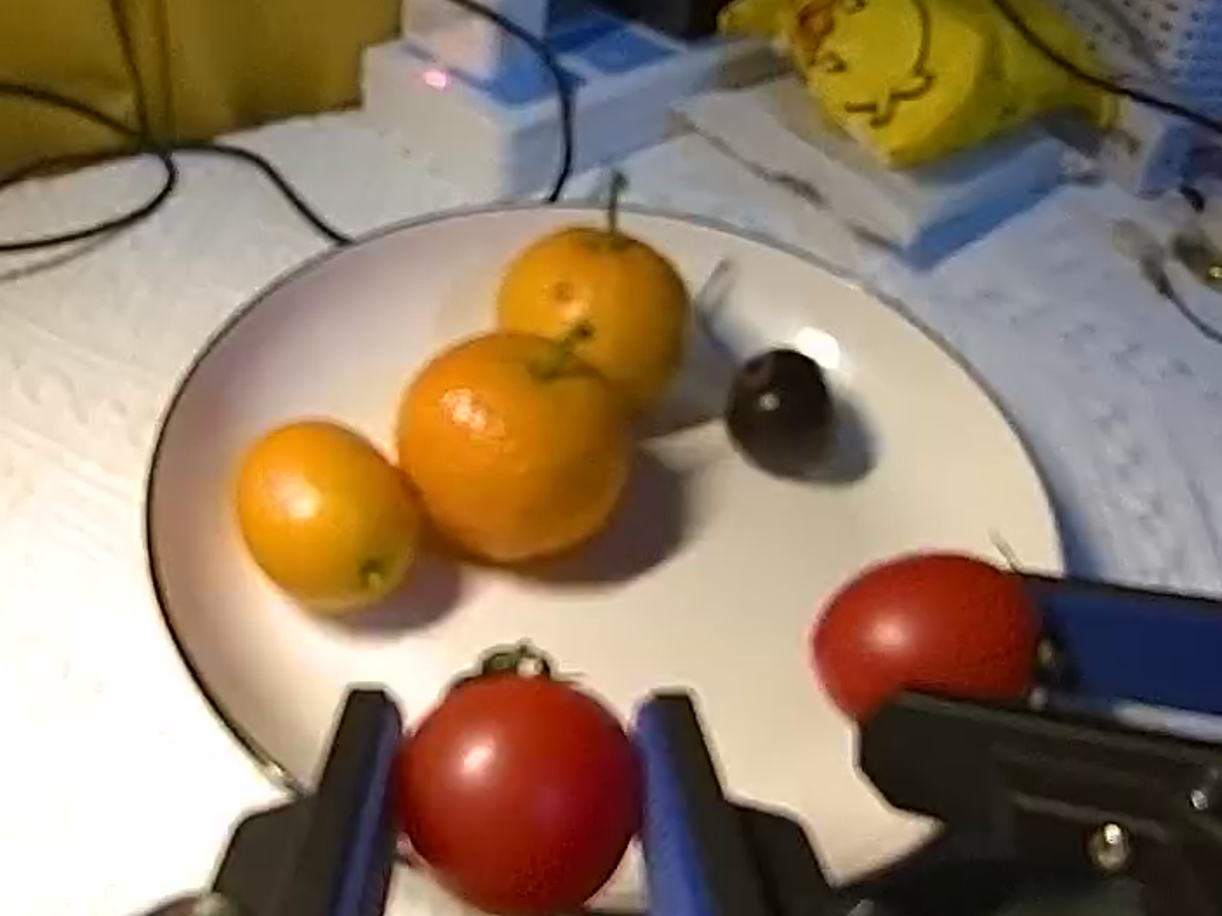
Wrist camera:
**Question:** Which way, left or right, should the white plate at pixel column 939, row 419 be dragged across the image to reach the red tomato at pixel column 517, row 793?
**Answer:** left

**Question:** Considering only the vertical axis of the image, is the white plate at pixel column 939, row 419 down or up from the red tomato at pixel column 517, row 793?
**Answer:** up

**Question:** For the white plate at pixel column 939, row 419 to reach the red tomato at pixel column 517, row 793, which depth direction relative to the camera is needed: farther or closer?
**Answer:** closer

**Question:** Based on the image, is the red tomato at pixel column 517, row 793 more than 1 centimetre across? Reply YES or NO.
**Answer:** YES

